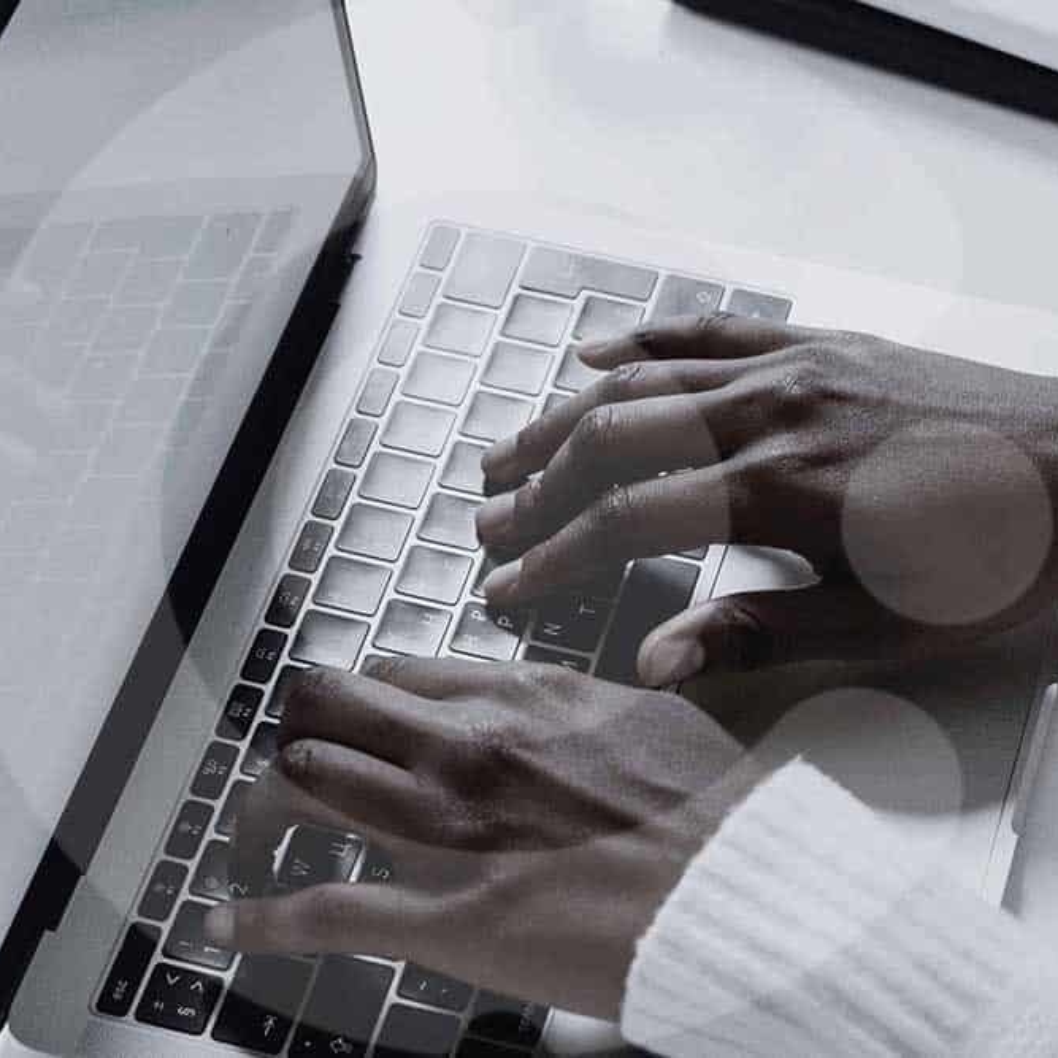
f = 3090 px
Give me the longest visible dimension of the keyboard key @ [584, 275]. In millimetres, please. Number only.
32
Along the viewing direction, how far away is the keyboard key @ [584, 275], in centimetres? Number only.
74.9
